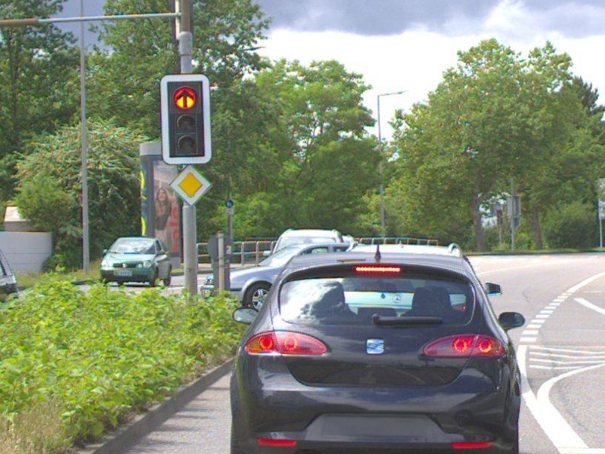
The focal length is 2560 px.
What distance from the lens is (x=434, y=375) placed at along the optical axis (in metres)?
14.5

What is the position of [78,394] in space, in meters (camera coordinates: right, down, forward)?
(-1.56, 1.16, 17.90)

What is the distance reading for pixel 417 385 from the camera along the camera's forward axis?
14507 mm

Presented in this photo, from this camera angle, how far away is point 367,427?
47.7ft

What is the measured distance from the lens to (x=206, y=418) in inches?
860

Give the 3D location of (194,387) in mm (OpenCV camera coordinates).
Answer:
(-899, 1329, 21316)

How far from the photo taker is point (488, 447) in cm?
1452

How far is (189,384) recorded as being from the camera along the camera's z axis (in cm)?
2144

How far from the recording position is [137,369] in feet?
65.7

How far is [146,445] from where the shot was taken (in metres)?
18.4

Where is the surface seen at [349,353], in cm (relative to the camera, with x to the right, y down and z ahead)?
(27, 72, 1462)

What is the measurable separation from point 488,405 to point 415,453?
0.50 metres

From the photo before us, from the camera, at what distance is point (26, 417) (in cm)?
1522
